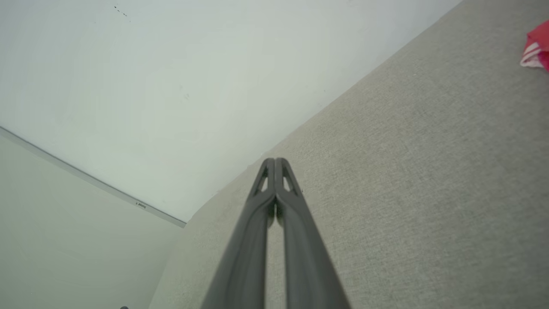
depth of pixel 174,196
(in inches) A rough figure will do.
About 39 inches.
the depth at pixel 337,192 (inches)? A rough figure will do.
About 10 inches.
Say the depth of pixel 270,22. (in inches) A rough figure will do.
About 20 inches.
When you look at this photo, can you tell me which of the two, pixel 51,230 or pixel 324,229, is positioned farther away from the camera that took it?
Pixel 51,230.
